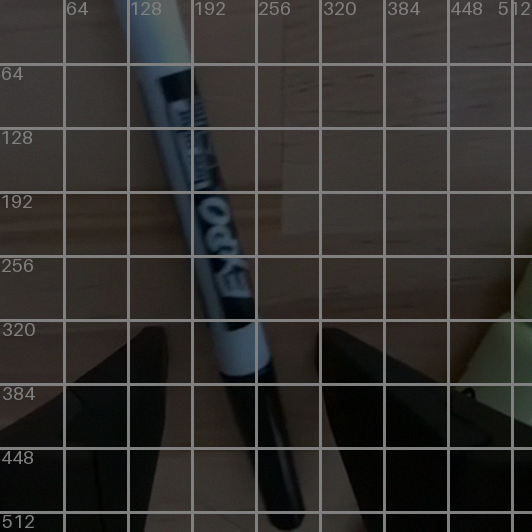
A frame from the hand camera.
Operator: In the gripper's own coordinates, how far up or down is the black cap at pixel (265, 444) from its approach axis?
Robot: down: 1.4 centimeters
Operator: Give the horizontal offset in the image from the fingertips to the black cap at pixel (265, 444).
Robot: right: 0.2 centimeters
